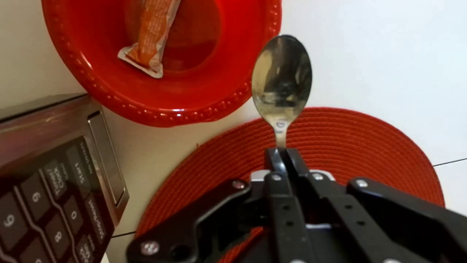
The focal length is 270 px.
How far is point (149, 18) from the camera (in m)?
0.198
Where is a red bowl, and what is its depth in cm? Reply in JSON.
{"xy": [204, 84], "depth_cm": 21.6}
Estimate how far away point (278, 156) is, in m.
0.154
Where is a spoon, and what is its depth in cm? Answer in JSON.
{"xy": [282, 78], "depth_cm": 16.5}
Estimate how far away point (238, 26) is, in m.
0.208
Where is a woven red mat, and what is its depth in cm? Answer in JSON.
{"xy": [365, 157], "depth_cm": 27.8}
